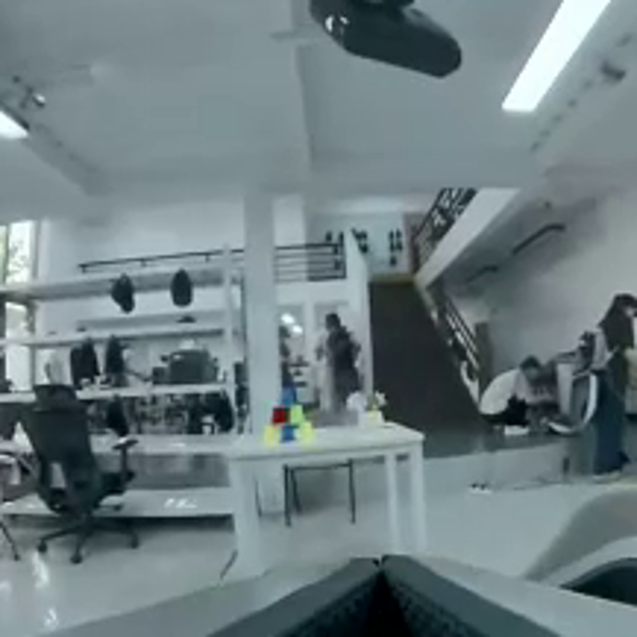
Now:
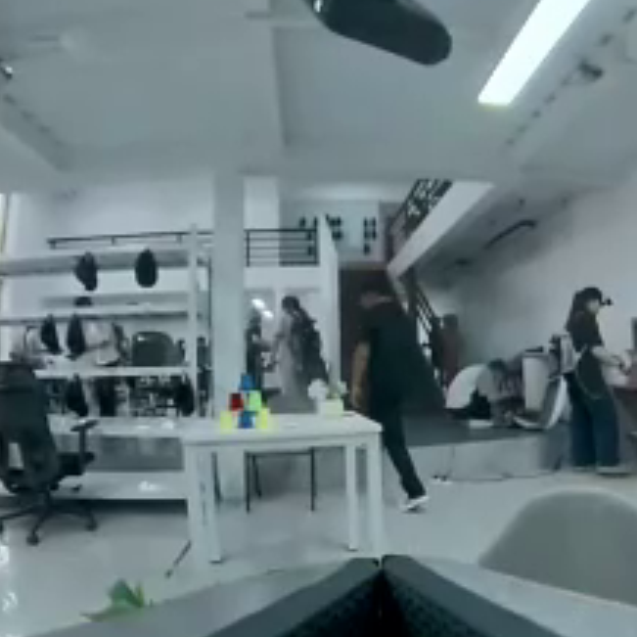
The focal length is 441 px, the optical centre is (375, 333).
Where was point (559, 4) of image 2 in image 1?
[579, 7]
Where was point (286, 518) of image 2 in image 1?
[327, 530]
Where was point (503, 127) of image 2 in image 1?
[527, 133]
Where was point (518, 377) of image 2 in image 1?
[552, 382]
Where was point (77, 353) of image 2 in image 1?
[115, 374]
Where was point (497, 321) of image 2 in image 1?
[529, 327]
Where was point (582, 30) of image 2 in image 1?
[602, 33]
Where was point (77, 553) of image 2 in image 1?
[120, 571]
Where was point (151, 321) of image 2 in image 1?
[187, 340]
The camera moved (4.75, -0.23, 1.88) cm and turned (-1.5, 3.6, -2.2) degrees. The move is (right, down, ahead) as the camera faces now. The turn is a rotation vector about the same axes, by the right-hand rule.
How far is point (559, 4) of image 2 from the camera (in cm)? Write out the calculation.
Match in image 1: (579, 7)
Lens distortion: too large to triangulate
Depth by eye ≈ 150.9 cm
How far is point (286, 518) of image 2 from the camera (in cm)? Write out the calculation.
Match in image 1: (327, 530)
Lens distortion: too large to triangulate
Depth by eye ≈ 276.1 cm
